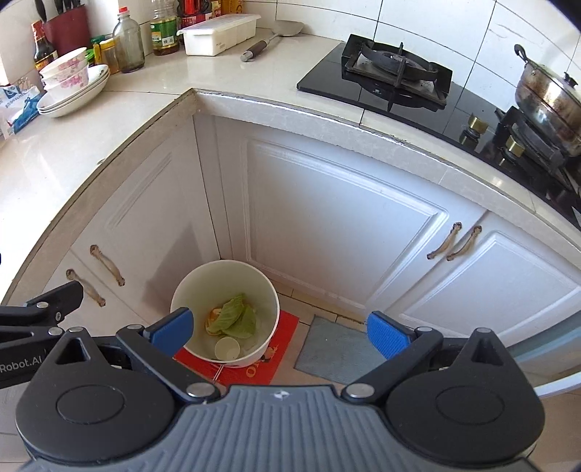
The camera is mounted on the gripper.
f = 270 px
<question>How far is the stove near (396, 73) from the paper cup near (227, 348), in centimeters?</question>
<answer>80.4</answer>
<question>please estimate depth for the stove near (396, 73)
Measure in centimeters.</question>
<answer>45.6</answer>
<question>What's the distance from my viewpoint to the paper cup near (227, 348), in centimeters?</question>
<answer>70.2</answer>
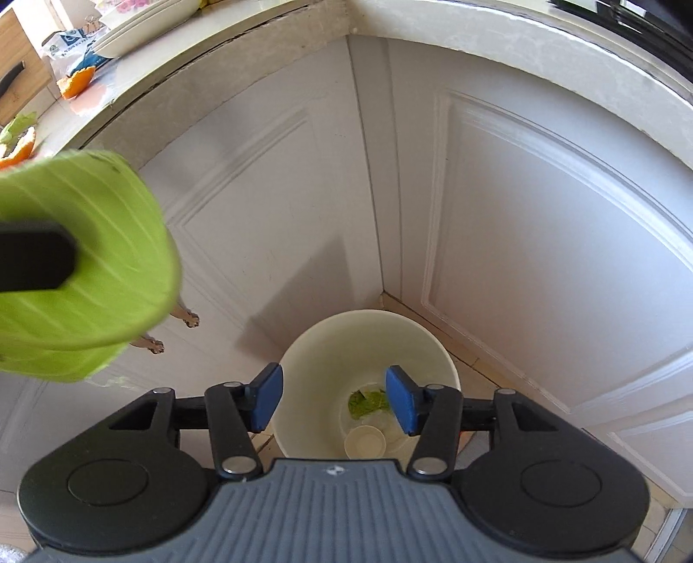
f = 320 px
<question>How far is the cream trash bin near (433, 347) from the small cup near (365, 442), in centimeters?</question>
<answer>23.7</answer>
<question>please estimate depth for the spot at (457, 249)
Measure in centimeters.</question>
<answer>49.6</answer>
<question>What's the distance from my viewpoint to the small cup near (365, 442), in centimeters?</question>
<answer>52.5</answer>
